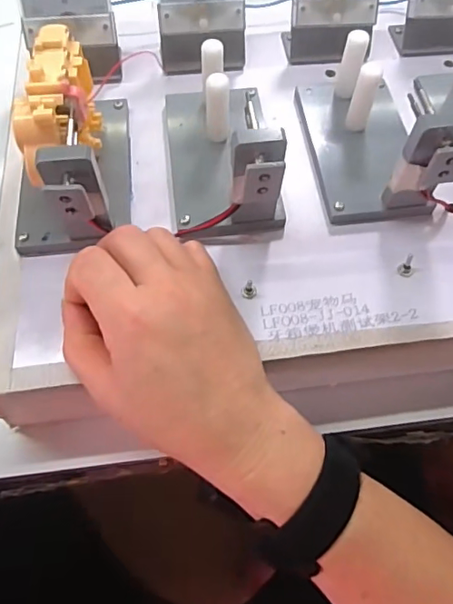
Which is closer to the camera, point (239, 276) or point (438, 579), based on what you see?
point (438, 579)

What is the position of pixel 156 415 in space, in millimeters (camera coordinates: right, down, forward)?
(-32, 50, 248)

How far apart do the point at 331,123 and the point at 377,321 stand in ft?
0.500

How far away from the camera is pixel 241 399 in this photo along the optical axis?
0.252m

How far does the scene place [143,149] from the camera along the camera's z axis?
1.149 feet

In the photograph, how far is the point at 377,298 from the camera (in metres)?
0.309

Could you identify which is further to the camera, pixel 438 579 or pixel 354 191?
pixel 354 191

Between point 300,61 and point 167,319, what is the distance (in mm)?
260

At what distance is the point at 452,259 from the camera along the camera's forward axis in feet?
1.047

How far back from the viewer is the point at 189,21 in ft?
1.155

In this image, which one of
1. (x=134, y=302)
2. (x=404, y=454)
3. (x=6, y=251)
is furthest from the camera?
(x=404, y=454)

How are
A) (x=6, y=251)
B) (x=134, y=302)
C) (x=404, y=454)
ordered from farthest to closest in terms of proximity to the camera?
(x=404, y=454) → (x=6, y=251) → (x=134, y=302)

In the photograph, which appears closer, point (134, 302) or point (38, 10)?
point (134, 302)

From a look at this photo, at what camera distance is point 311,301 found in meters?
0.307

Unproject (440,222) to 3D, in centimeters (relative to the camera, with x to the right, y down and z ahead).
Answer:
(14.1, -5.4, 33.2)

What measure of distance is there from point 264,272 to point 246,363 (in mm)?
70

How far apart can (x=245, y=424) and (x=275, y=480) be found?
0.091 feet

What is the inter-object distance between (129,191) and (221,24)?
0.146 meters

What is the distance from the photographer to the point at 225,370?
9.96 inches

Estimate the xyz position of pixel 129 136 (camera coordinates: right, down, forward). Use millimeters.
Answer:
(-69, -119, 353)

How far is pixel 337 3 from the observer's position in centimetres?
35.8

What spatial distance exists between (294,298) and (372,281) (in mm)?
50

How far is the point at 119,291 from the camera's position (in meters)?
0.246
